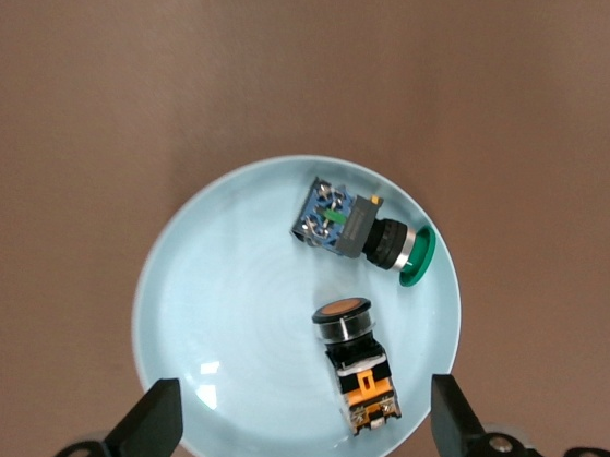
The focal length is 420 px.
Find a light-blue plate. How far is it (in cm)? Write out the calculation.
Position in the image: (230, 290)
Endpoints: (133, 319), (459, 319)
Span in pixels = 459 - 133 = 326 px
True span: about 18.4 cm
Depth = focal length * true span / span in pixels = 420 * 18.4 / 326 = 23.7 cm
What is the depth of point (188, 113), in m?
0.24
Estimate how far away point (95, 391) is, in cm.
22.9
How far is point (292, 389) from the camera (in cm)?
25.2
